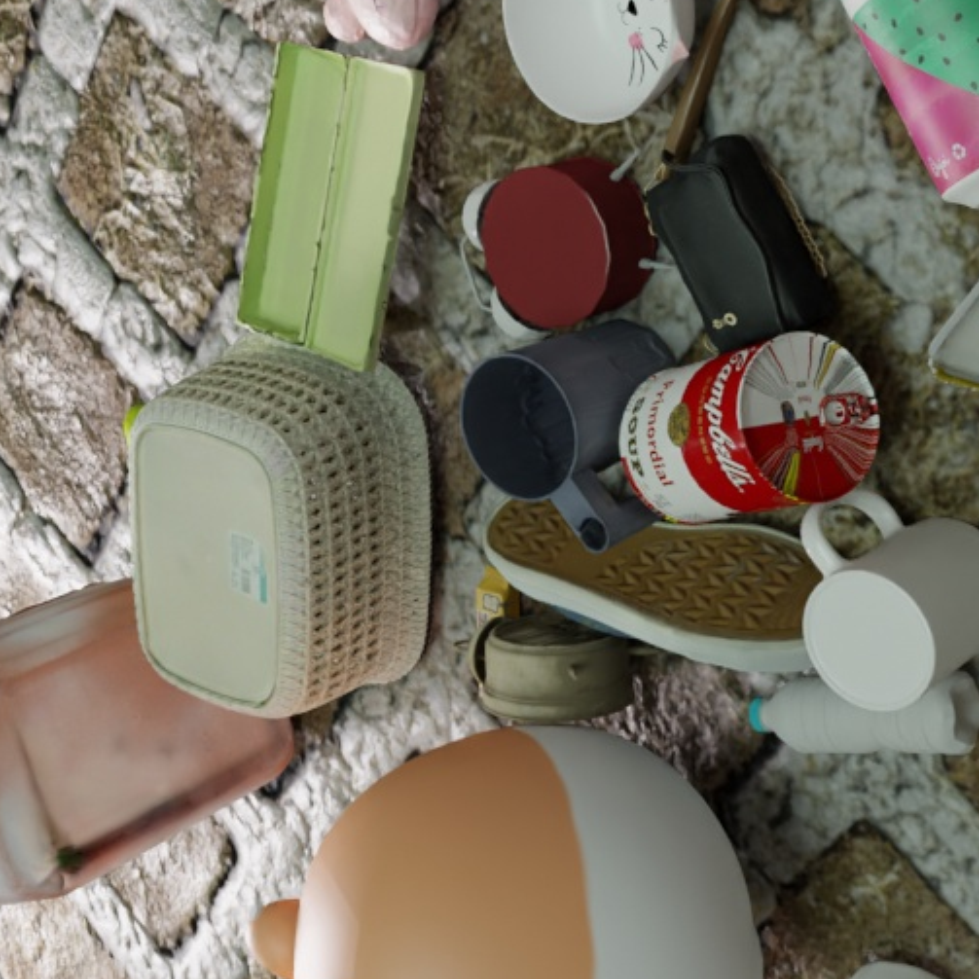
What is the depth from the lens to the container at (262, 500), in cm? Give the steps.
Edges: (270, 335), (270, 717)
True span across the line of sight ≈ 24.9 cm
Span in the image = 717 - 335 = 382 px
Focal length ≈ 1790 px
Depth = focal length · true span / span in the image = 1790 · 24.9 / 382 = 116.7 cm
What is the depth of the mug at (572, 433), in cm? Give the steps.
Edges: (598, 321), (598, 552)
True span across the line of sight ≈ 12.9 cm
Span in the image = 552 - 321 = 231 px
Depth = focal length · true span / span in the image = 1790 · 12.9 / 231 = 100.0 cm
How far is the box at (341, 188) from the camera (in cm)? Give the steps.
Edges: (354, 57), (304, 348)
True span across the line of sight ≈ 18.4 cm
Span in the image = √((354 - 304)² + (348 - 57)²) = 295 px
Depth = focal length · true span / span in the image = 1790 · 18.4 / 295 = 111.6 cm
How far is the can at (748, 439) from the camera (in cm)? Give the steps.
Edges: (625, 472), (877, 397)
True span across the line of sight ≈ 13.7 cm
Span in the image = √((877 - 625)² + (472 - 397)²) = 263 px
Depth = focal length · true span / span in the image = 1790 · 13.7 / 263 = 93.2 cm
